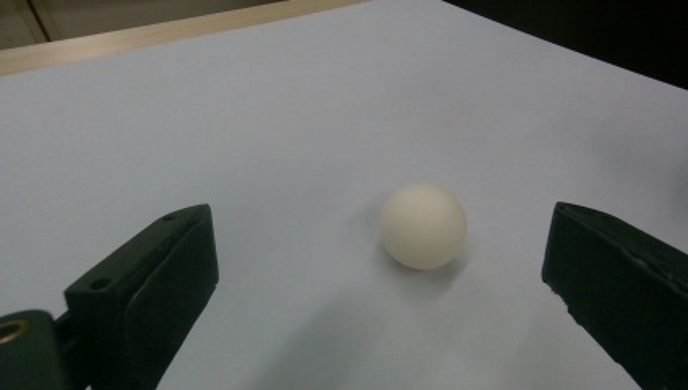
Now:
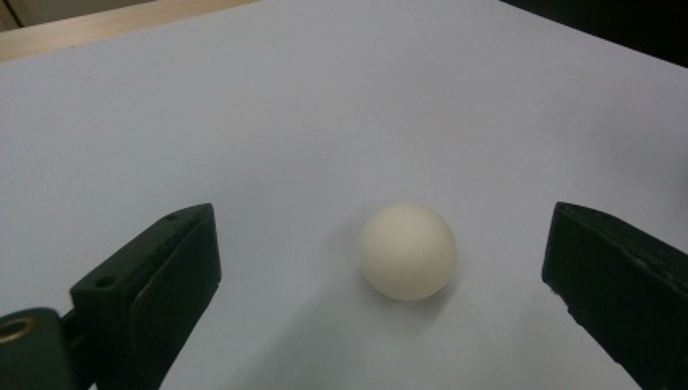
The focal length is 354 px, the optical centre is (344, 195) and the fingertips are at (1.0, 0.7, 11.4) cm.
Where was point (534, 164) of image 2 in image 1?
[537, 166]
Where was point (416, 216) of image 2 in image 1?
[432, 195]
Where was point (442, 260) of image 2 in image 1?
[454, 232]
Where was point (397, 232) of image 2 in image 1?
[415, 209]
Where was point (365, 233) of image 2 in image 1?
[386, 209]
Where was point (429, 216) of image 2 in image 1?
[444, 195]
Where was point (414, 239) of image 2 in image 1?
[430, 213]
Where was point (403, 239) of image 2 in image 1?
[420, 213]
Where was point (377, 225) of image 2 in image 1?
[397, 202]
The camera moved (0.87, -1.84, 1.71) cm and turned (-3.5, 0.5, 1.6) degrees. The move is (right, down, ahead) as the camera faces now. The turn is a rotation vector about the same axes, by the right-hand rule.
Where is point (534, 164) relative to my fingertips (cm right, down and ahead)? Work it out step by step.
Match in image 1: (537, 166)
Lens distortion: small
Corrected for the turn = (537, 166) rotated by (3.5, -0.5, -1.6) degrees = (533, 139)
Shift in y = 139 - 164 = -25 px
Pixels from centre = 139 - 195 = -56 px
Depth = (focal length * move down - pixels from centre * move ahead) / shift = (354 * (-1.84) - (-56) * 1.71) / (-25) = (-651.36 - (-95.76)) / (-25) = -555.6 / (-25) = 22.2 cm
Right of the camera = (x - centre x) * depth / focal length = (534 - 344) * 22.2 / 354 = 11.9 cm
Down from the camera = (y - centre y) * depth / focal length = (164 - 195) * 22.2 / 354 = -1.9 cm
Offset = (right, down, depth) - fingertips = (11.9, -1.9, 22.2) - (1.0, 0.7, 11.4) = (10.9, -2.6, 10.8) cm
If I closed now, would that point be between the fingertips? no
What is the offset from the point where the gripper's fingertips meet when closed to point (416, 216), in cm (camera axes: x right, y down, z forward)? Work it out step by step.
Match in image 1: (432, 195)
Lens distortion: small
Corrected for the turn = (432, 195) rotated by (3.5, -0.5, -1.6) degrees = (429, 171)
Shift in y = 171 - 216 = -45 px
Pixels from centre = 171 - 195 = -24 px
Depth = (focal length * move down - pixels from centre * move ahead) / shift = (354 * (-1.84) - (-24) * 1.71) / (-45) = (-651.36 - (-41.04)) / (-45) = -610.32 / (-45) = 13.6 cm
Right of the camera = (x - centre x) * depth / focal length = (416 - 344) * 13.6 / 354 = 2.8 cm
Down from the camera = (y - centre y) * depth / focal length = (216 - 195) * 13.6 / 354 = 0.8 cm
Offset = (right, down, depth) - fingertips = (2.8, 0.8, 13.6) - (1.0, 0.7, 11.4) = (1.8, 0.1, 2.2) cm
If I closed now, would that point be between the fingertips? no
